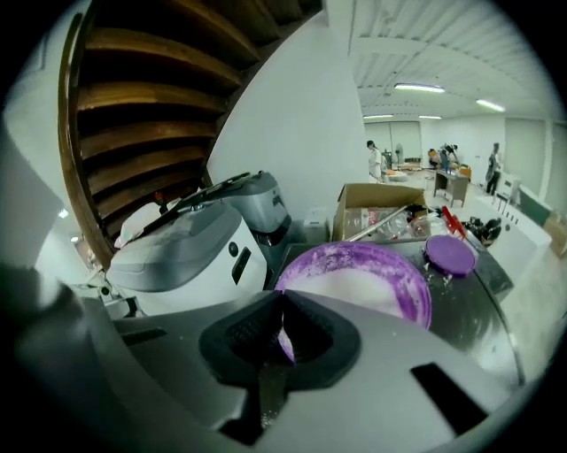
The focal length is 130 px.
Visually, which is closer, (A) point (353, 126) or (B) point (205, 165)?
(A) point (353, 126)

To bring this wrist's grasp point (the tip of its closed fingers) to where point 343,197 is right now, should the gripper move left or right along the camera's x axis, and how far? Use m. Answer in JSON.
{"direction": "right", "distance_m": 0.353}

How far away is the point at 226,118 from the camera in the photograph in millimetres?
1043

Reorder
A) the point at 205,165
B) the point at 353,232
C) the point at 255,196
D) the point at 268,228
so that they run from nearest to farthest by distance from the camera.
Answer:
the point at 353,232 < the point at 255,196 < the point at 268,228 < the point at 205,165

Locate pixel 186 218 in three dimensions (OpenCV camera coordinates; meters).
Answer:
(-0.274, -0.015, 0.332)

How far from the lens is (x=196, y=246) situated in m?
0.32

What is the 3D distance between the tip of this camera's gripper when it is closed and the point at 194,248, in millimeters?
302

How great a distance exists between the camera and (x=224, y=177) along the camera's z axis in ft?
4.63

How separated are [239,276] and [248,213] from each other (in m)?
0.55

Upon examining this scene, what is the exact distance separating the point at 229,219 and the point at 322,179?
1.02 m

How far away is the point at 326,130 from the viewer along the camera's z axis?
982 millimetres

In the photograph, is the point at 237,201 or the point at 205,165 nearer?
the point at 237,201

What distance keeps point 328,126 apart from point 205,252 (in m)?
1.26

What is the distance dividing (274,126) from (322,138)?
44.3cm

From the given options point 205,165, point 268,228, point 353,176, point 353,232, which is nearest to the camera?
point 353,232

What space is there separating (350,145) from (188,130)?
142.2 cm

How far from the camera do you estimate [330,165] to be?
112.8 cm

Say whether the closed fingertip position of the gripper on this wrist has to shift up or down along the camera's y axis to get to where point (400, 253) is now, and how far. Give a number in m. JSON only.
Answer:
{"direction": "down", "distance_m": 0.031}

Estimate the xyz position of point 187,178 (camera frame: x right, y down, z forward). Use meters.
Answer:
(-1.129, -0.544, 1.342)

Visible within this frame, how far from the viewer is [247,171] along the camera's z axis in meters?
1.32

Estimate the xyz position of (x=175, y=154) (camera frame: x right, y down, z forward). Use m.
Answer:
(-1.018, -0.665, 0.986)

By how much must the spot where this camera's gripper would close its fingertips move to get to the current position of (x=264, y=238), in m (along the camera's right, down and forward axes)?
(-0.131, 0.054, 0.883)

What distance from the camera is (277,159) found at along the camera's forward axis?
1195mm

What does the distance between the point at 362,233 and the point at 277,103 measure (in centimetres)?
121.9

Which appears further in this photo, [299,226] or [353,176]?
[299,226]

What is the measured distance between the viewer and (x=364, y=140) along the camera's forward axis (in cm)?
95.6

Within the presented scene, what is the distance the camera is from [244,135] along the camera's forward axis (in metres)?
1.13
